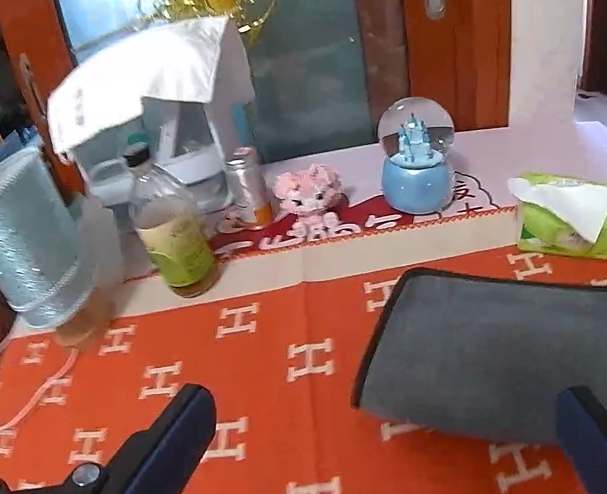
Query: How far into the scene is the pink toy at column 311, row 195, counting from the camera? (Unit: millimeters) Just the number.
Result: 531
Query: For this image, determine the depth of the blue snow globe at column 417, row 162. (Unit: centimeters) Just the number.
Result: 50.3
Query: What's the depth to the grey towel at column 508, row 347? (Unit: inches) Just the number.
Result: 13.3
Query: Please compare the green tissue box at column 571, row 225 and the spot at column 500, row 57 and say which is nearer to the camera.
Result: green tissue box at column 571, row 225
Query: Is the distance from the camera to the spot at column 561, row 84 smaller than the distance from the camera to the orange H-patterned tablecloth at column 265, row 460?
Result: no
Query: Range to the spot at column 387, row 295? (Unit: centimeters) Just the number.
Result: 44.1
